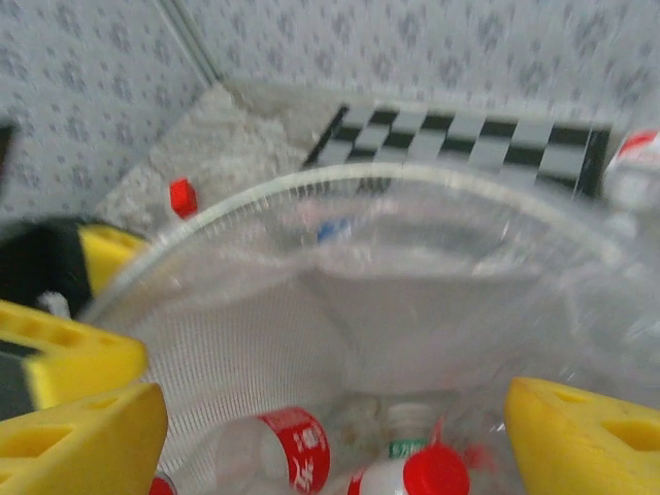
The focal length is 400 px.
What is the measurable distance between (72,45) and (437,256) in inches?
30.25

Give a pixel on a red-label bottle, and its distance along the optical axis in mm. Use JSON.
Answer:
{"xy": [296, 452], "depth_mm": 281}

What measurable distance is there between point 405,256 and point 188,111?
2.498 ft

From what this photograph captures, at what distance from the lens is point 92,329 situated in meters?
0.155

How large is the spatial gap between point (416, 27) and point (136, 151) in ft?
1.924

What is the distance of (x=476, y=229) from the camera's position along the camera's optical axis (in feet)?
0.580

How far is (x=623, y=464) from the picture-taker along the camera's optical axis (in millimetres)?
58

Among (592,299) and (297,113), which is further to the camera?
(297,113)

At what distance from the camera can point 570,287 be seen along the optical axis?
150 millimetres

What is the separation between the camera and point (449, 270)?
0.186m

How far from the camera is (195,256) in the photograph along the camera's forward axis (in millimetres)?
207

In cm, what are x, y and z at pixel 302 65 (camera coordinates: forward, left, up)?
(74.9, 5.4, 34.1)

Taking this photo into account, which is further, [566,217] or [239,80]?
[239,80]

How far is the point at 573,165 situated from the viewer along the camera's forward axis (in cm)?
44.1

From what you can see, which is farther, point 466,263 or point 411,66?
point 411,66

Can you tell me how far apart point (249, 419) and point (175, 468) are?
57 mm

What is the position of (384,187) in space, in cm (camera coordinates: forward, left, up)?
(19.6, -2.6, 3.0)

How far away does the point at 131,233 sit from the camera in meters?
0.240
